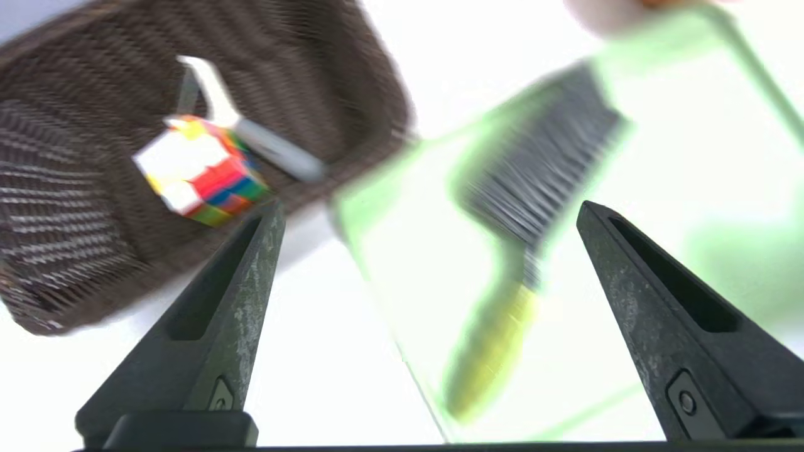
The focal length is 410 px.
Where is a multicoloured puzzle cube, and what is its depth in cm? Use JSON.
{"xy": [193, 164], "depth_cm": 28.9}
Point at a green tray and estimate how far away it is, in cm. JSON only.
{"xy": [699, 174], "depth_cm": 34.2}
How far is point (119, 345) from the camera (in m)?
0.36
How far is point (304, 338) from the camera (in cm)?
34.8
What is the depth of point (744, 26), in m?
0.36
